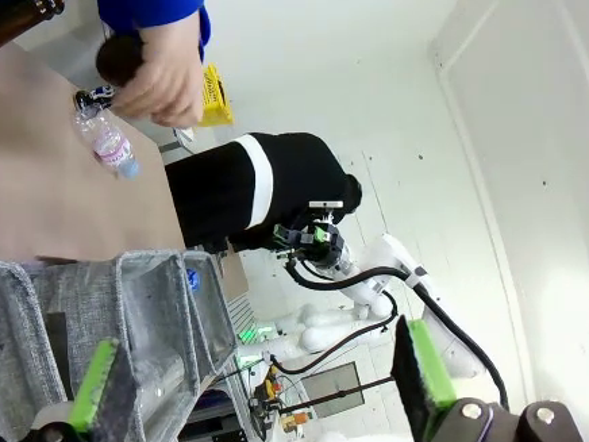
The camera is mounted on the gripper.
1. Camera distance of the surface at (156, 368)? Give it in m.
0.60
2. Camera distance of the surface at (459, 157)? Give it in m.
3.66
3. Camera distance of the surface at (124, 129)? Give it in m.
0.96
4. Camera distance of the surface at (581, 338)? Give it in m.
2.65
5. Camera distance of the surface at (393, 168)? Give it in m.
3.72
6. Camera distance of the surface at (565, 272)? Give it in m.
2.69
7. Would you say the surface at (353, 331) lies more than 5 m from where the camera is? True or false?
false
